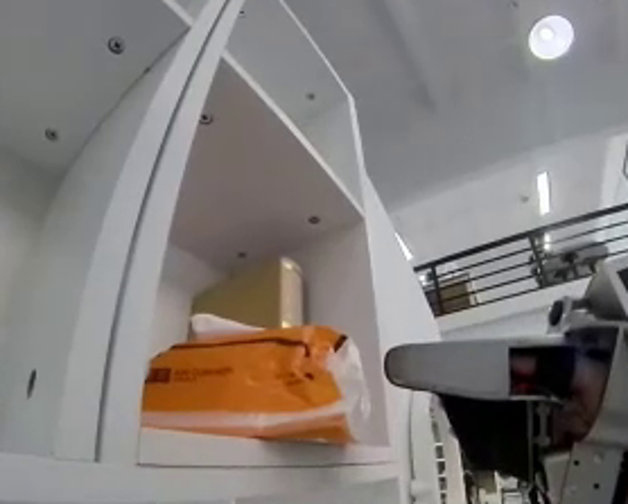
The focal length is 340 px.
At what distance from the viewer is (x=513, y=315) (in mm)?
3373

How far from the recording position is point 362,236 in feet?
1.46

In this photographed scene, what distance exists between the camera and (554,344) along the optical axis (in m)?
0.16

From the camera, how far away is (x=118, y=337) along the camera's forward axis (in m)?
0.12

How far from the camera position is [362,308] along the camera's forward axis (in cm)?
38.6

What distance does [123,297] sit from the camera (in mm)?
134

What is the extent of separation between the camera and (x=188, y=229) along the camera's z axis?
43.7 cm

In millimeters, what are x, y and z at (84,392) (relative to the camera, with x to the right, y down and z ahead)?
(-84, 46, 102)

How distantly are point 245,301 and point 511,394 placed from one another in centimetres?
30.8

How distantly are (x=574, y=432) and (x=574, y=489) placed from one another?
33mm

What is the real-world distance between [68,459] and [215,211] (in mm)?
354

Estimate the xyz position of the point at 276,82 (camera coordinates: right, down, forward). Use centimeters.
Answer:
(-6.3, -30.2, 60.9)

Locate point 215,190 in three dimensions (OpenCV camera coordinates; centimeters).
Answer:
(-10.9, -7.1, 39.0)

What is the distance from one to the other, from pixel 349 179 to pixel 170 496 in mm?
462

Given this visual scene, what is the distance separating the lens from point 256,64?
0.57m

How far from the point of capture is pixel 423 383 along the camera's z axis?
0.569ft
